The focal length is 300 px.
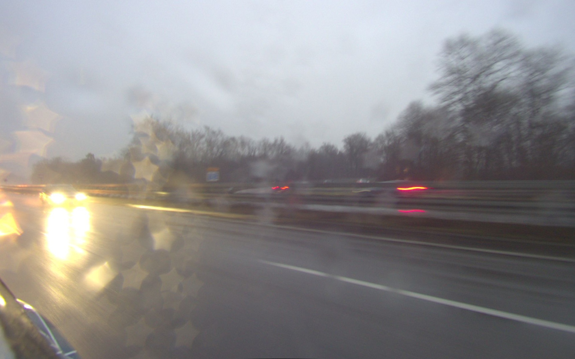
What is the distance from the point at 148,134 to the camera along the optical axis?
69.1 meters

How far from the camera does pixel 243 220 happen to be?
40.4ft

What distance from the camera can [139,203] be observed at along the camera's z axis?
19.7 metres

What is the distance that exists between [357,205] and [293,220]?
2340 mm

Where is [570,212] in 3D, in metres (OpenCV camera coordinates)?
(6.51, 0.74, 6.77)

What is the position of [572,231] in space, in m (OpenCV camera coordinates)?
(6.43, 1.15, 6.63)

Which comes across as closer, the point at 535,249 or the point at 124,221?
the point at 535,249

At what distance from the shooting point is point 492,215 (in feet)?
26.1

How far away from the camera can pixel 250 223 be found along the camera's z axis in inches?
429

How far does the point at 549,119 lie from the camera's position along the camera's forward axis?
3192 cm

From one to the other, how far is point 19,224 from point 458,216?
15.4m

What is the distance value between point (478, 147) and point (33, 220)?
45.8 meters

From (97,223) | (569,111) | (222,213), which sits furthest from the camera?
(569,111)

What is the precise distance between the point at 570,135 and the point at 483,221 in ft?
101

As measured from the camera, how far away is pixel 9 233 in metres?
9.28

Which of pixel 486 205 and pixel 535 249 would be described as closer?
pixel 535 249

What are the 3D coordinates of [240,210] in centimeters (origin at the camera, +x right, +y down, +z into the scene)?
(-199, 143, 1389)

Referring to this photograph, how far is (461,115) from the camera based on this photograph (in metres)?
39.3

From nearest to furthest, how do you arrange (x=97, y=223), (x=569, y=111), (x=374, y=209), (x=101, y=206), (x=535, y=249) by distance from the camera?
(x=535, y=249) → (x=374, y=209) → (x=97, y=223) → (x=101, y=206) → (x=569, y=111)

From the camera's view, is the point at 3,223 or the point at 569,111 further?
the point at 569,111

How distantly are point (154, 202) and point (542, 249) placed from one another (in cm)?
1874

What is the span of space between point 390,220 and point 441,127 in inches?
1415

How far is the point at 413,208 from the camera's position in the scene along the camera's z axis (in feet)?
29.5
